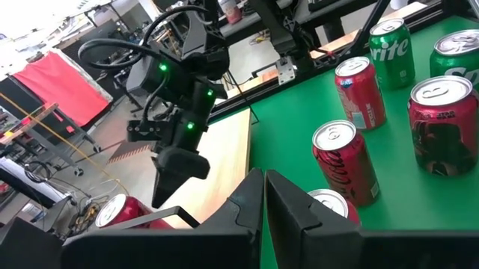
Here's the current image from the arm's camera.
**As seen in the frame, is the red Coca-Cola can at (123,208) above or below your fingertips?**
below

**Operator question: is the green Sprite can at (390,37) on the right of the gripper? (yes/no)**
yes

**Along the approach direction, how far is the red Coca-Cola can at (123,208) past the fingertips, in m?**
0.196

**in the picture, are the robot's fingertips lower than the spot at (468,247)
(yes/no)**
no

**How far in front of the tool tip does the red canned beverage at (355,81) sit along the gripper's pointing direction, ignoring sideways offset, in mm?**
297

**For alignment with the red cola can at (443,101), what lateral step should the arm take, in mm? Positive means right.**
209

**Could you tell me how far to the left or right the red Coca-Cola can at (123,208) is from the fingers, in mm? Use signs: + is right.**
-182

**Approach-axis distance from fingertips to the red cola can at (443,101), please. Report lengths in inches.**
6.4

